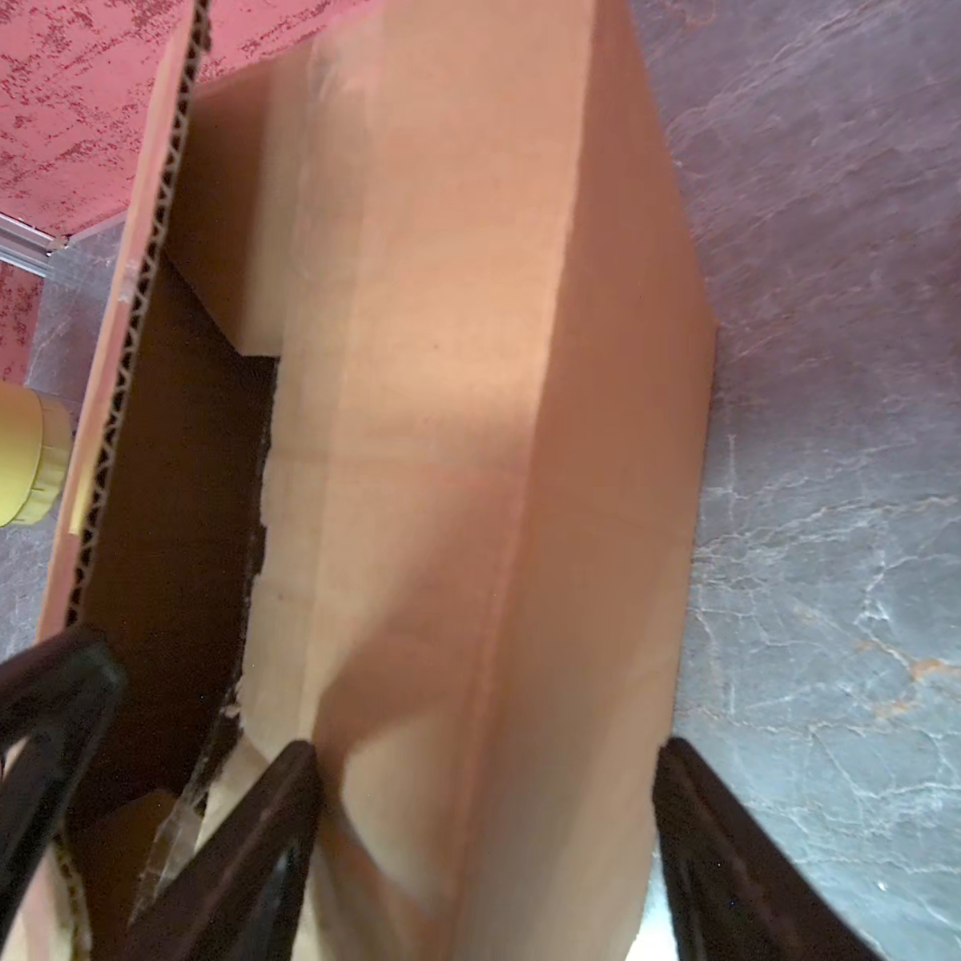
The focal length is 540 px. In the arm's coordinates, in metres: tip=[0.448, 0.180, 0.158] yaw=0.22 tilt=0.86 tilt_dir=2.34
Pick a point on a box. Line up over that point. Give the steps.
Box: at (391, 518)
Spot straight below the gripper: (474, 775)
Error right in the image: about -0.005 m
Error up in the image: about 0.041 m
Image right, in the arm's axes = (cos(yaw), sin(yaw)) = (cos(0.22), sin(0.22)) = (0.976, 0.218)
Image up, in the arm's axes = (-sin(yaw), cos(yaw)) = (-0.218, 0.976)
Move = error right * image right + error up * image up = -0.005 * (0.976, 0.218) + 0.041 * (-0.218, 0.976) = (-0.014, 0.039) m
New position = tip + move = (0.448, 0.180) + (-0.014, 0.039) = (0.434, 0.219) m
Length of the move = sqrt((-0.014)^2 + 0.039^2) = 0.041 m
Already lined up (within 0.02 m)? 0.041 >= 0.02, so no
